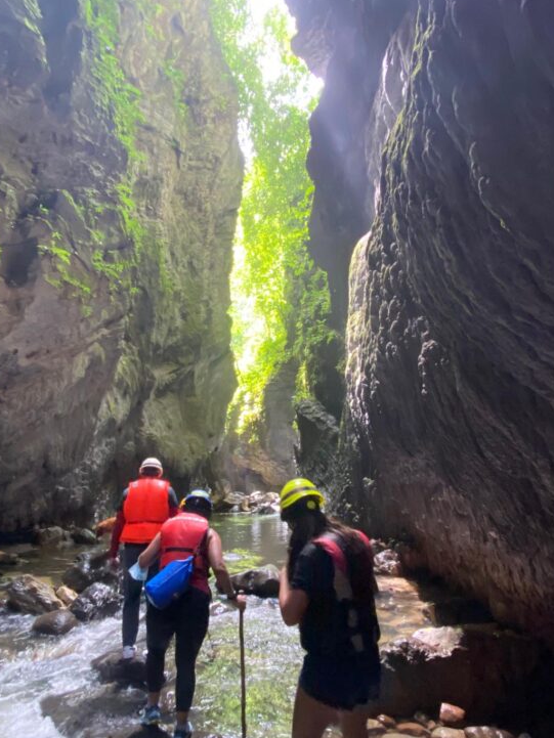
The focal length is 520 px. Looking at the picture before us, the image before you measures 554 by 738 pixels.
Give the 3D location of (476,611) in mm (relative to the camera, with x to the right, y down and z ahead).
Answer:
(2565, 3138, 6497)

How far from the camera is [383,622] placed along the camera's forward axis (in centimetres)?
694

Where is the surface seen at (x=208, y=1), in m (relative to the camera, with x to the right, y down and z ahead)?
(-2.66, -13.75, 21.18)

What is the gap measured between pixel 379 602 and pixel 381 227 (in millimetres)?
5584

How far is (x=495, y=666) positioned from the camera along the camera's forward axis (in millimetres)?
4697

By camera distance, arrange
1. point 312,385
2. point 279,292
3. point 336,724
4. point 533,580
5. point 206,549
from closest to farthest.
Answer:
point 336,724 → point 206,549 → point 533,580 → point 312,385 → point 279,292

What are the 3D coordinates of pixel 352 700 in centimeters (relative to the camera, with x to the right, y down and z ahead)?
(40, 174, 257)

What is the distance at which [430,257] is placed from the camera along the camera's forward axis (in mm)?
4615

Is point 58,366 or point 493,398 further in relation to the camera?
point 58,366

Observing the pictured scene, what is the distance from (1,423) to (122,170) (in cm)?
723

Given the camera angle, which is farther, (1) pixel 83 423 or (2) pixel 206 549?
(1) pixel 83 423

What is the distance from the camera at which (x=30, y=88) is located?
37.5ft

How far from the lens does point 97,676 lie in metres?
5.31

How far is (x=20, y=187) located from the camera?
11.2 meters

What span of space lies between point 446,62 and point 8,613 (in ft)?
29.1

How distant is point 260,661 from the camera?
5.73 metres

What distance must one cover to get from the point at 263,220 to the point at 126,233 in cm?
1524

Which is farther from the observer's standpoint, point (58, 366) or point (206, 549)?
point (58, 366)

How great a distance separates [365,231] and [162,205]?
680 cm

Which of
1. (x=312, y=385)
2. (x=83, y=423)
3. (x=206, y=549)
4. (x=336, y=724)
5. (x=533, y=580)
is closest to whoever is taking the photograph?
(x=336, y=724)

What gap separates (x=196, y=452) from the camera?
20663 mm

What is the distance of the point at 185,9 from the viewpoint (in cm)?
1921

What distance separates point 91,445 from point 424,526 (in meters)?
10.2
